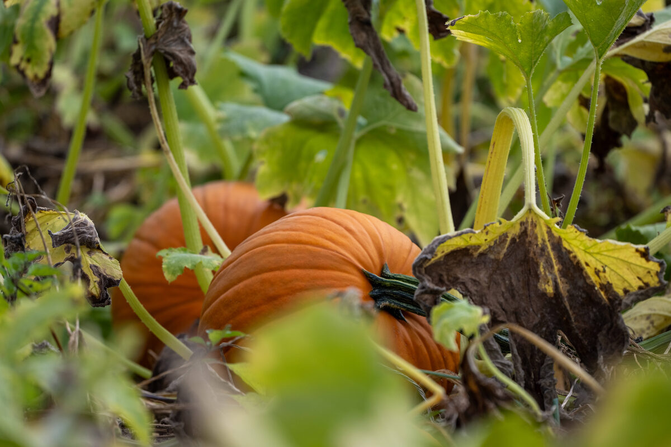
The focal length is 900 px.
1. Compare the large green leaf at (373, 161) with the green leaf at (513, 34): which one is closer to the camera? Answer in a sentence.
Of the large green leaf at (373, 161) and the green leaf at (513, 34), the shallower in depth is the green leaf.
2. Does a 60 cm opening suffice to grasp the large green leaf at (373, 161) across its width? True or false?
true
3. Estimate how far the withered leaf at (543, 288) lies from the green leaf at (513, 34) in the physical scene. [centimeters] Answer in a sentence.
The actual distance between the green leaf at (513, 34) and the withered leaf at (543, 288) is close to 24.1 cm.
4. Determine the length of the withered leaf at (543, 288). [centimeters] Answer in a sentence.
Measured end to end, the withered leaf at (543, 288) is approximately 21.6 cm.
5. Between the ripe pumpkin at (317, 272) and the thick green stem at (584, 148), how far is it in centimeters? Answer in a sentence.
Going straight from the thick green stem at (584, 148) to the ripe pumpkin at (317, 272) covers 29.0 cm.
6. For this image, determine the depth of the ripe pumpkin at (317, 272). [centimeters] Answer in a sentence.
In this image, the depth of the ripe pumpkin at (317, 272) is roughly 90.0 cm.
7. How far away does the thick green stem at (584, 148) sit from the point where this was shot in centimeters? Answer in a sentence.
From the lens, the thick green stem at (584, 148) is about 88.0 cm away.
